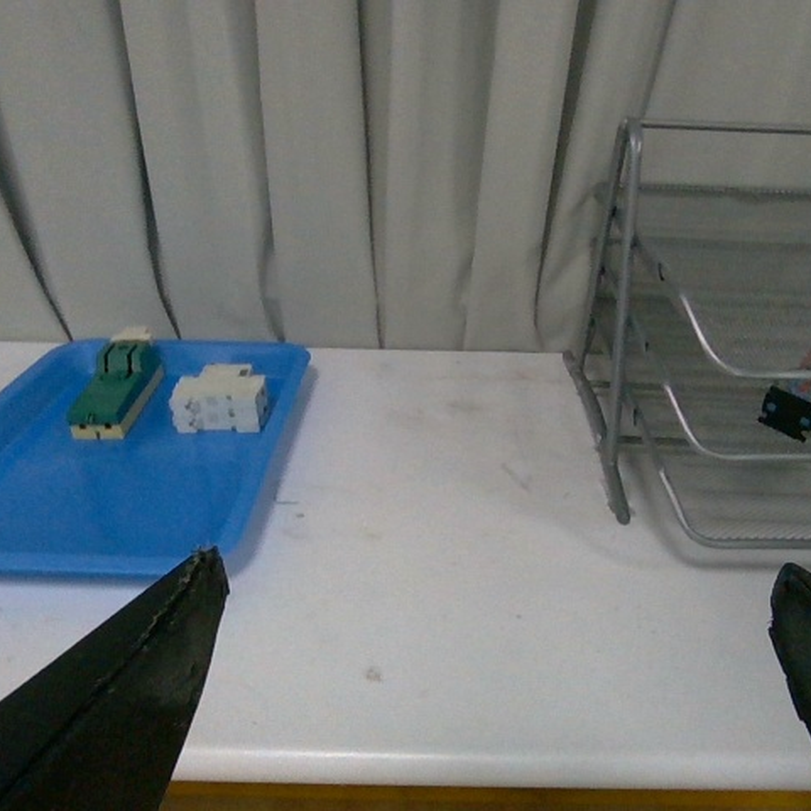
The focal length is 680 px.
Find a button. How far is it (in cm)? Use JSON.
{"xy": [806, 399], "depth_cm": 50.1}
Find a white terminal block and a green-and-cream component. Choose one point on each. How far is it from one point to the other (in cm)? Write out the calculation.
White terminal block: at (218, 399), depth ≈ 59.0 cm
Green-and-cream component: at (117, 389), depth ≈ 61.1 cm
Difference in the image plane ≈ 10.0 cm
Depth difference = 61.1 - 59.0 = 2.1 cm
Distance = √(difference in the image plane² + depth difference²) = √(10.0² + 2.1²) = 10.2 cm
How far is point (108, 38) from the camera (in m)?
0.572
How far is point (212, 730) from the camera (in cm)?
35.6
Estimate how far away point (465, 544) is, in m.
0.488
